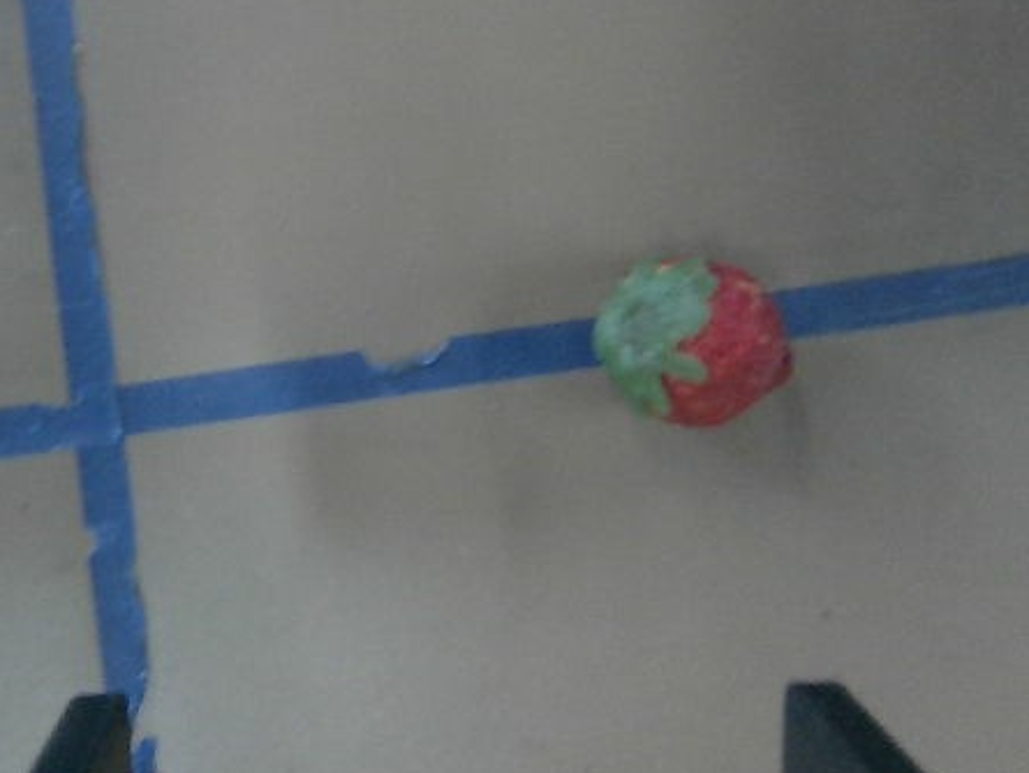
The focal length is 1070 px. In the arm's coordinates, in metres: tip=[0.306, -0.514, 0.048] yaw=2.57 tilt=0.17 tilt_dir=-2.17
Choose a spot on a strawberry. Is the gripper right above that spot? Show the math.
Strawberry: pixel (685, 336)
Where the gripper would land: (433, 639)
Gap right in the picture ≈ 0.044 m
Gap up in the picture ≈ 0.057 m
Picture right, in the arm's axes = (cos(yaw), sin(yaw)) = (cos(2.57), sin(2.57)) = (-0.841, 0.541)
Picture up, in the arm's axes = (-sin(yaw), cos(yaw)) = (-0.541, -0.841)
Move = gap right · picture right + gap up · picture up = 0.044 · (-0.841, 0.541) + 0.057 · (-0.541, -0.841) = (-0.068, -0.024) m
Target = tip + move = (0.306, -0.514) + (-0.068, -0.024) = (0.238, -0.538) m
Length of the move = √((-0.068)² + (-0.024)²) = 0.072 m
Lined up (within 0.02 m)? 0.072 ≥ 0.02, so no
